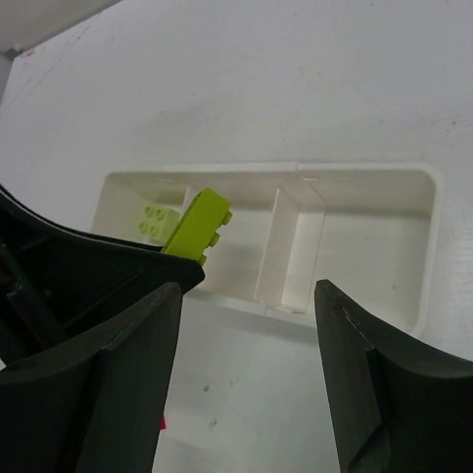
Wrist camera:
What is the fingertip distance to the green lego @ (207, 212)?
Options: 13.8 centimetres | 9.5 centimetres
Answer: 9.5 centimetres
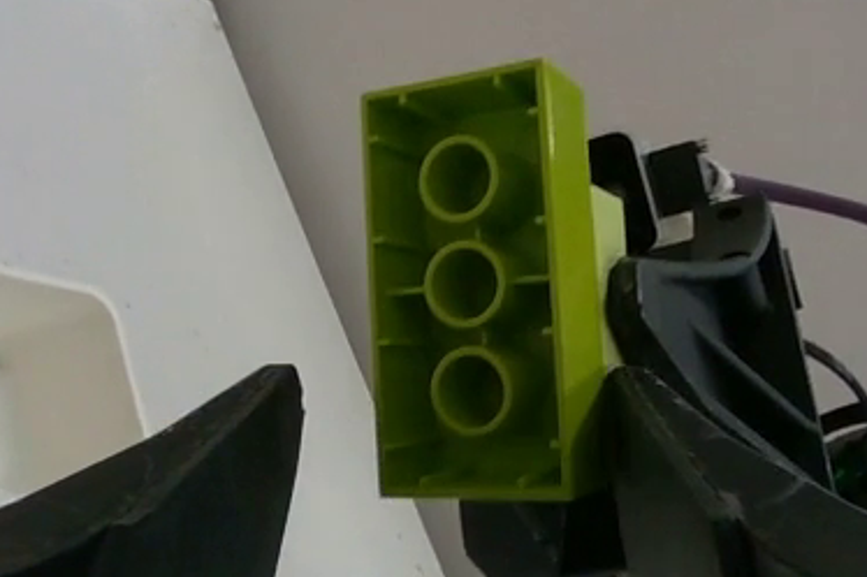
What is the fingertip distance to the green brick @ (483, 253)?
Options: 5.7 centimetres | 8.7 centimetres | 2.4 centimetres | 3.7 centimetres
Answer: 2.4 centimetres
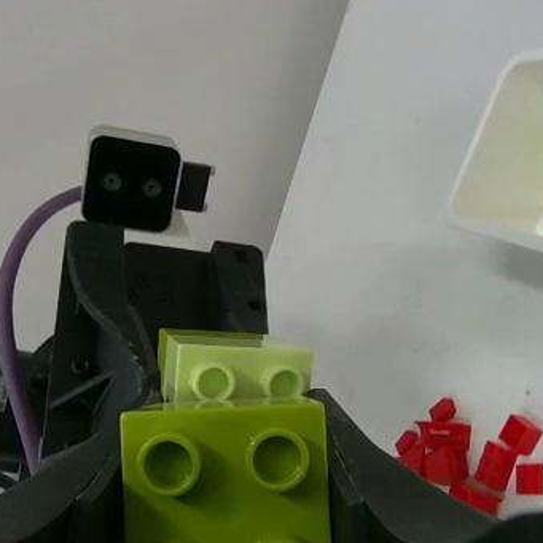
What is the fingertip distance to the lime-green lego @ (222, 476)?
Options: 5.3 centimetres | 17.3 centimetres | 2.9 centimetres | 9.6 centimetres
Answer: 5.3 centimetres
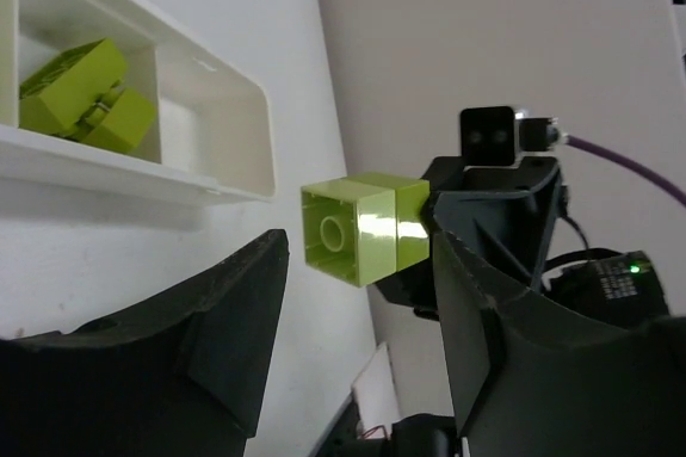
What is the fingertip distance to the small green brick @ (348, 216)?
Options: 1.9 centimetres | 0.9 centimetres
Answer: 1.9 centimetres
